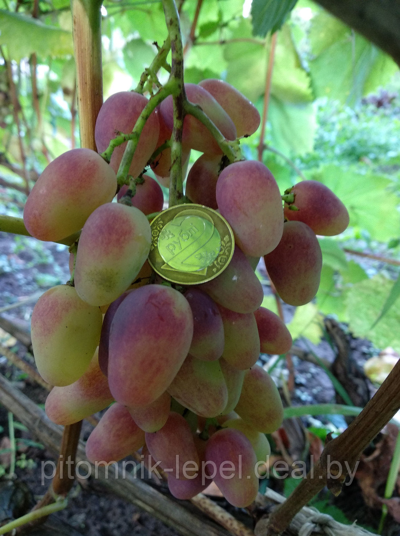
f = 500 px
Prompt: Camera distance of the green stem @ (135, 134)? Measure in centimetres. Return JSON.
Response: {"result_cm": 14.6}

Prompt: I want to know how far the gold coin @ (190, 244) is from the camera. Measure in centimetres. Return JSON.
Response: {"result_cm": 14.3}

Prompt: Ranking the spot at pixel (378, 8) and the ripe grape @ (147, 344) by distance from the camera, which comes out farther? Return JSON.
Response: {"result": "ripe grape @ (147, 344)"}

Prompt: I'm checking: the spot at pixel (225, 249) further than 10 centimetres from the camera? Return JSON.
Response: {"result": true}

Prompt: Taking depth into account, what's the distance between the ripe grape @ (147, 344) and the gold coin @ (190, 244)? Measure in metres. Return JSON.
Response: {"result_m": 0.031}

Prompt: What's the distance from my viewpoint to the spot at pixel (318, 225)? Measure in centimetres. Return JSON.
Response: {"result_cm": 17.6}

